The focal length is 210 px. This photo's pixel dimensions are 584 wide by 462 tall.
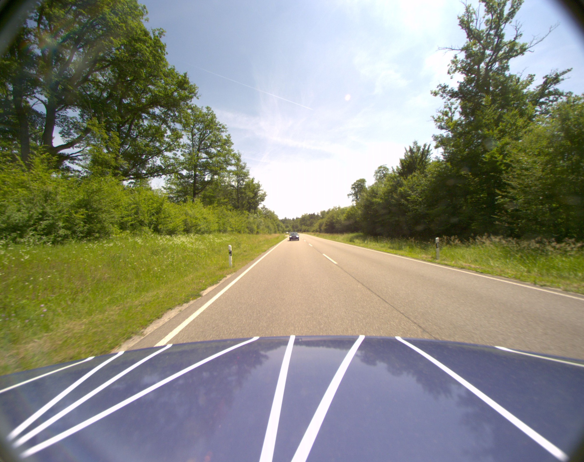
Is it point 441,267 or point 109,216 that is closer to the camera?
point 441,267

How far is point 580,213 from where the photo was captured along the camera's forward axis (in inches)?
367

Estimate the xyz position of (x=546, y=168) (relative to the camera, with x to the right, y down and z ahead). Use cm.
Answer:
(1191, -303, 965)

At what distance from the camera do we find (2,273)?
5.33m

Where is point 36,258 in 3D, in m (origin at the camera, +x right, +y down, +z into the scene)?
(-7.88, 0.78, 6.31)

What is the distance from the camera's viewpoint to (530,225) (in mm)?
11771

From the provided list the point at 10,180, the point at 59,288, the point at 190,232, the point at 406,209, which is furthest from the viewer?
the point at 406,209

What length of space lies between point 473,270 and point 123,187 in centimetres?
2371

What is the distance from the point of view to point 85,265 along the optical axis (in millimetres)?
7144

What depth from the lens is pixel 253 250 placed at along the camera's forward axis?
67.7 ft

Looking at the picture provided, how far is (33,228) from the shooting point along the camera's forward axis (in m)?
7.67

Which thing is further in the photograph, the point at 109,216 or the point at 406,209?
the point at 406,209

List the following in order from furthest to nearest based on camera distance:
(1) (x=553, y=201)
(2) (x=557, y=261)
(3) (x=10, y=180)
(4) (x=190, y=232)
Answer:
(4) (x=190, y=232), (1) (x=553, y=201), (3) (x=10, y=180), (2) (x=557, y=261)

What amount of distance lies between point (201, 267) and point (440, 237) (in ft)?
63.0

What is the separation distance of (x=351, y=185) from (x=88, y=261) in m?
73.3

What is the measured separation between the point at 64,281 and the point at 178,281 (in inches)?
119

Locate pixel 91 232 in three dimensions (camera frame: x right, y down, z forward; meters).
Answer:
(-9.05, -0.03, 9.18)

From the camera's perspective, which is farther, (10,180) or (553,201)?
(553,201)

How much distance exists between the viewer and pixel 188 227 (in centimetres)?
1821

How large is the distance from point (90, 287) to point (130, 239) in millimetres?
6395

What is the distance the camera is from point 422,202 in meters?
22.2

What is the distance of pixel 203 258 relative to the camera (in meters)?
12.9

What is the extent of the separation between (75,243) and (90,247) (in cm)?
89
